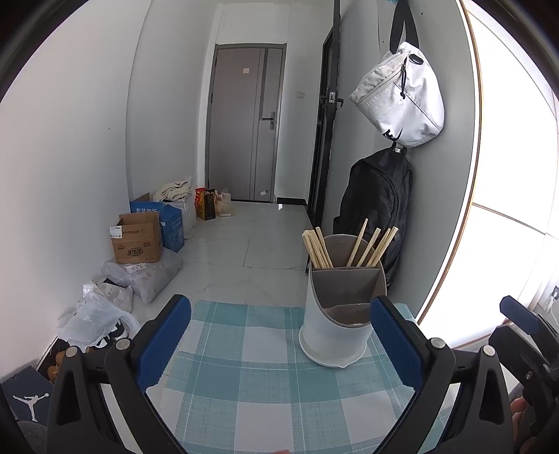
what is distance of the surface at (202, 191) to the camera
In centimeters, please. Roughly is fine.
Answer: 185 cm
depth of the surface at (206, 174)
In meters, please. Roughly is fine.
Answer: 2.42 m
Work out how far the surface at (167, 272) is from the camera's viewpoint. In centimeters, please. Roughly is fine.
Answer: 102 cm
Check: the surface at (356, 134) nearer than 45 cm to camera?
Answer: No
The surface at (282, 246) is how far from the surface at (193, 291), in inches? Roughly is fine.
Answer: 29 in
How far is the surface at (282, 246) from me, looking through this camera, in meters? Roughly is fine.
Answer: 1.56 m
